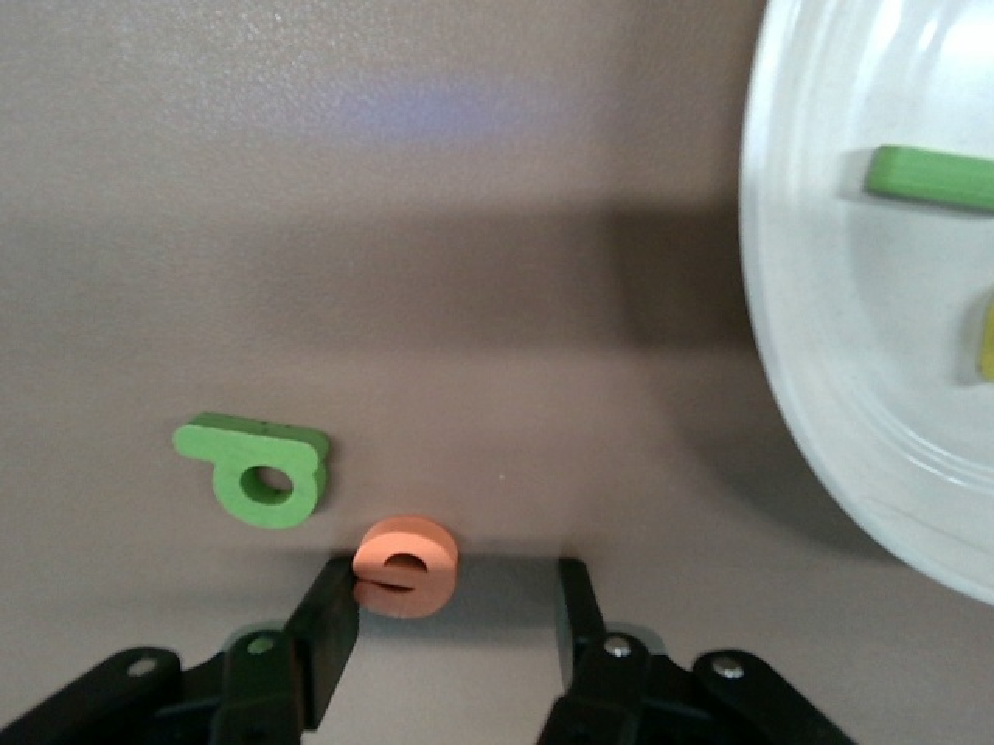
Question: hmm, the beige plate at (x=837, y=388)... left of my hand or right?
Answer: Pretty sure it's right.

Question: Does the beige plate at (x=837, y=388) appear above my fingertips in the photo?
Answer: Yes.

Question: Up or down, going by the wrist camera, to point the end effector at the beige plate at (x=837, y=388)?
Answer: Up, as the camera sees it.

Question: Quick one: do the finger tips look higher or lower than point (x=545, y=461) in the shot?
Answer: The finger tips are lower in the shot.

